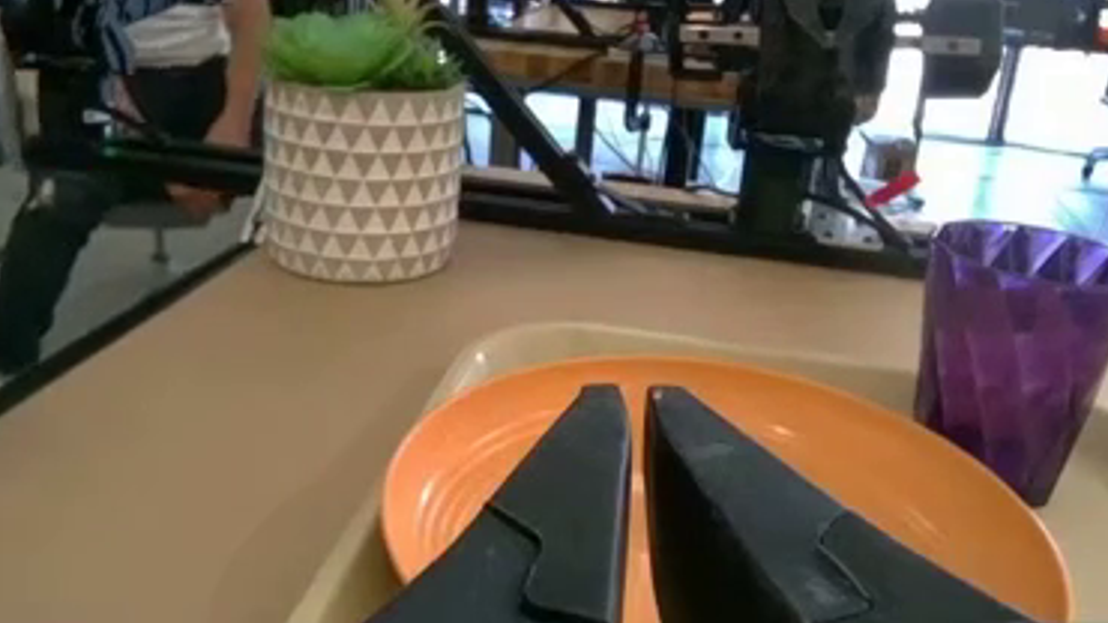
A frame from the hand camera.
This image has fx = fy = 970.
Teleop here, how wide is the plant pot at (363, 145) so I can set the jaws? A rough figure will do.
13 cm
